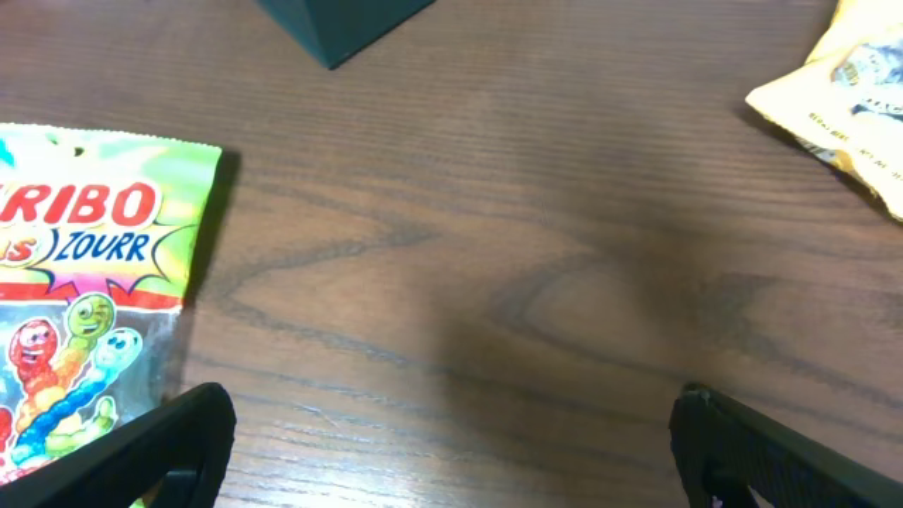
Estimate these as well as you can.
(1) how far ahead along the gripper direction is the gummy packet seen at (105, 191)
Solution: Roughly 13.2 cm
(2) To center the gripper on the gummy packet seen at (105, 191), go left or right?
Solution: Left
